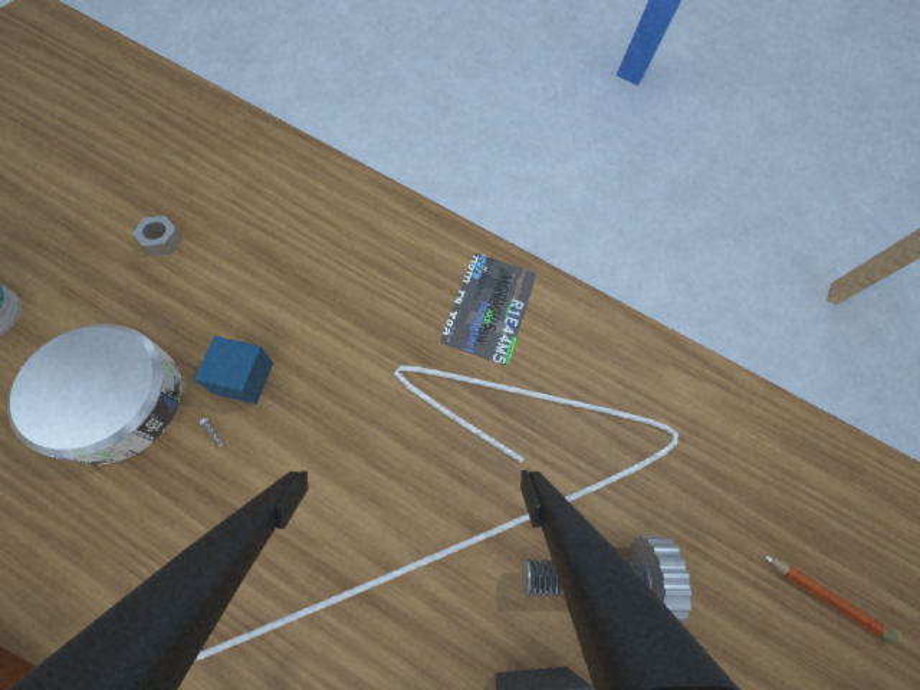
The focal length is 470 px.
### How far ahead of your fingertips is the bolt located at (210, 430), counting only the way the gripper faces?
0.164 m

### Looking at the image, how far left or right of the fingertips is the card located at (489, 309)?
0.042 m to the right

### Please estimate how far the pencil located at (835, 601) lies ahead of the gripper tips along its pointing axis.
0.126 m

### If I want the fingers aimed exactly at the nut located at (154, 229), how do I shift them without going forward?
0.215 m to the left, 0.087 m up

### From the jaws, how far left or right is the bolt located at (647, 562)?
0.127 m to the right

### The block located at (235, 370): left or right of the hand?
left

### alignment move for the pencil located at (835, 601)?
0.256 m to the right, 0.149 m down

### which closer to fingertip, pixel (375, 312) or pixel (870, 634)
pixel (375, 312)

